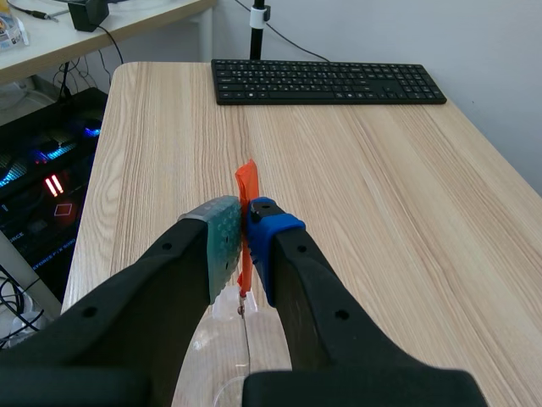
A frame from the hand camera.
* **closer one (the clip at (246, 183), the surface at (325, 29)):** the clip at (246, 183)
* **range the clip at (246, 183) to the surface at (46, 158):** 77 cm
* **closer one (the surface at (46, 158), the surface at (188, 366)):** the surface at (188, 366)
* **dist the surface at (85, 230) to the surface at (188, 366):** 18 cm
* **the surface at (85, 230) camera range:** 34 cm
